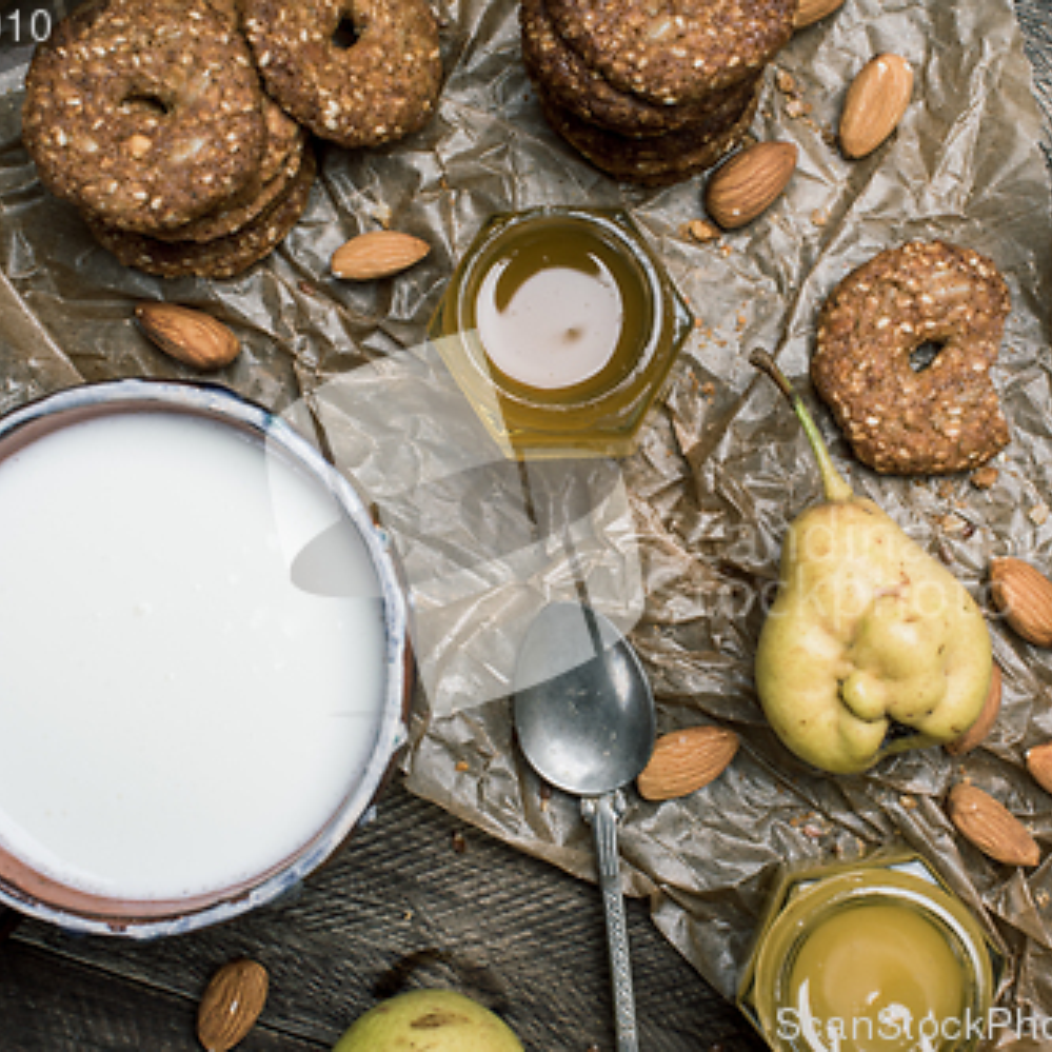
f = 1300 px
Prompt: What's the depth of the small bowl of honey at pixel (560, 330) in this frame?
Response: About 30.7 cm.

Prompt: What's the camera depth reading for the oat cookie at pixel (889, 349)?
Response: About 29.7 cm.

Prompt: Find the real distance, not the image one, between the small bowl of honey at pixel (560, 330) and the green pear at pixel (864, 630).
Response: About 10.1 cm.

